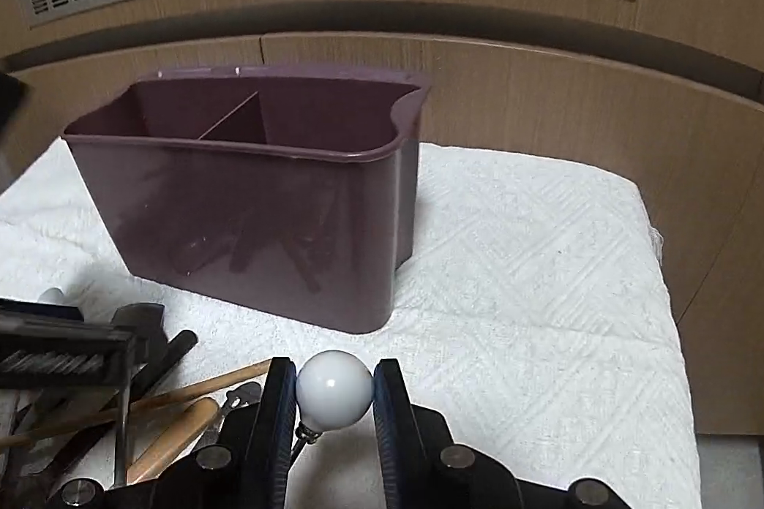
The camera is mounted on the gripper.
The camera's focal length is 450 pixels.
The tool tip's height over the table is 70 millimetres.
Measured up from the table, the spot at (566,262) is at 0 millimetres.
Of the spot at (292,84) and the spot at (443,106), the spot at (292,84) is higher.
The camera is 185 millimetres above the table.
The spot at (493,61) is 74 millimetres above the table.
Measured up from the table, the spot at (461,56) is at 74 millimetres.
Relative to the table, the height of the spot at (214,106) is 82 millimetres.
